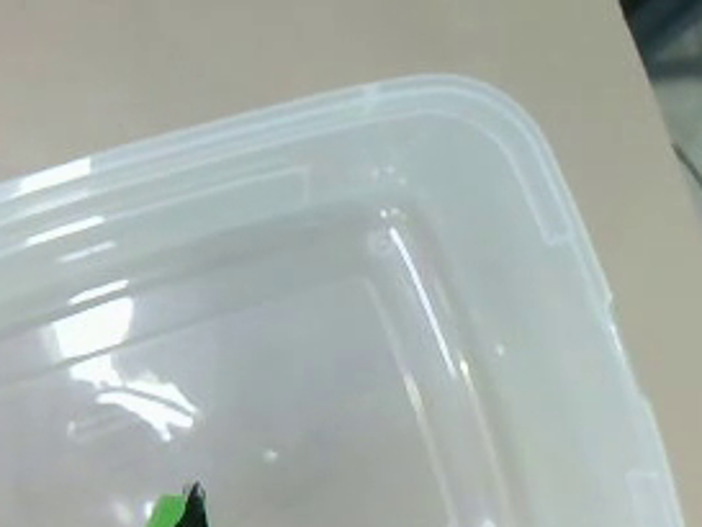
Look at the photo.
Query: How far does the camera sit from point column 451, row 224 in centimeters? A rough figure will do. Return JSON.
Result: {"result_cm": 36}
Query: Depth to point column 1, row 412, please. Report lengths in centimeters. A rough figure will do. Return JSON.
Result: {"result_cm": 34}
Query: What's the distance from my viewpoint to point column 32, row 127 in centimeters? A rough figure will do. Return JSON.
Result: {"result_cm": 36}
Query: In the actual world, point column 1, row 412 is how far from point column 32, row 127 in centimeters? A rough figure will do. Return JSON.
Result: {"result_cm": 11}
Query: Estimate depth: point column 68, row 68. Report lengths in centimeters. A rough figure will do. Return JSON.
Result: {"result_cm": 37}
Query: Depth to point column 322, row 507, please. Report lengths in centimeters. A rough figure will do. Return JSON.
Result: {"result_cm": 36}
